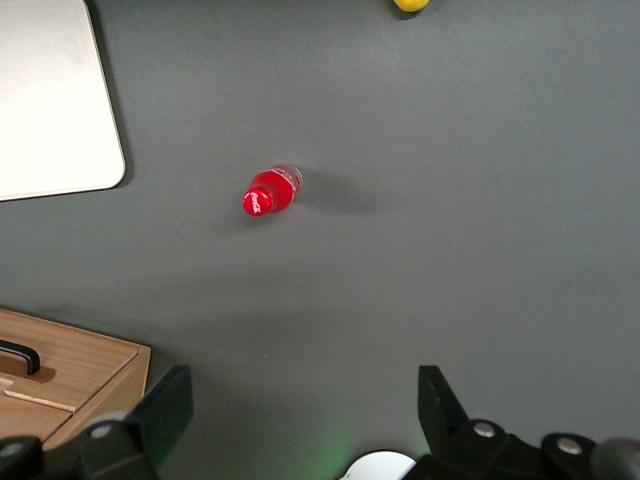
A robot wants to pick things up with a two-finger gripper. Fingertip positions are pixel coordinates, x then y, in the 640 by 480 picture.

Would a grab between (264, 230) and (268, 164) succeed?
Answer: Yes

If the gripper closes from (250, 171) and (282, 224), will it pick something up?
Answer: Yes

